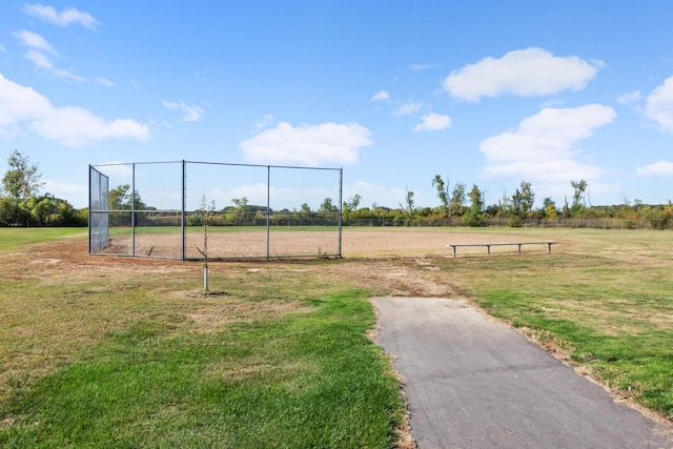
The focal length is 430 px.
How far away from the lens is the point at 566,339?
19.0 feet

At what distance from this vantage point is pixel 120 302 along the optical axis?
7.69 m

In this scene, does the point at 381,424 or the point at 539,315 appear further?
the point at 539,315

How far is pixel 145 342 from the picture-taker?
535 centimetres

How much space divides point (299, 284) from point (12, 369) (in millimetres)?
6509

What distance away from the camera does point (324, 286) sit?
33.6 ft

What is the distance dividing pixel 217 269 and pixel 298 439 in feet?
33.7

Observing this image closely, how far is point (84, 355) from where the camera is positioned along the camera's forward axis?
15.7ft

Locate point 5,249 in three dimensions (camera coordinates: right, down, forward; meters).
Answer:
(-13.73, 1.05, 18.05)

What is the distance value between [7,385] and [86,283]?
6289mm

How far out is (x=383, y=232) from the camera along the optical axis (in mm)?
42531

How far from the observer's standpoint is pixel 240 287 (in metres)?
9.62

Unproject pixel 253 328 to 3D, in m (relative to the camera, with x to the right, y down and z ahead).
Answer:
(-1.17, 1.47, 6.14)

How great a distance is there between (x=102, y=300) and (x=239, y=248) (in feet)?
45.5

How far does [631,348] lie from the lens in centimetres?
534

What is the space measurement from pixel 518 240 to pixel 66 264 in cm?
2809

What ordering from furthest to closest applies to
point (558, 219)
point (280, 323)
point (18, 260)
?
point (558, 219), point (18, 260), point (280, 323)

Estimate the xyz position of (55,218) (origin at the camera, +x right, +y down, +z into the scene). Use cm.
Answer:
(-3088, -69, 4772)

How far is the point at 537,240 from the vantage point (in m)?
30.6

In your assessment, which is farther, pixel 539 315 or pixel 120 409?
pixel 539 315

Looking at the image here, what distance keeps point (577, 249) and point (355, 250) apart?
11.3 meters

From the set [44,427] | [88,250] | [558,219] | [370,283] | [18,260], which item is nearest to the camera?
[44,427]

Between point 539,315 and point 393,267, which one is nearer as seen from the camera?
point 539,315
